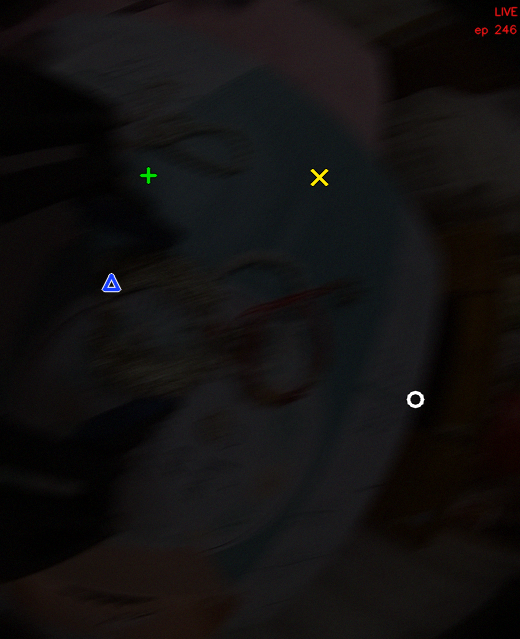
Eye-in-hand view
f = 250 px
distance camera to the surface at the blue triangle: 10.3 cm
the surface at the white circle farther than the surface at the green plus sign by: 14.3 cm
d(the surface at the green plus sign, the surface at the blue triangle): 6.5 cm
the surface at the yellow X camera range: 17.4 cm
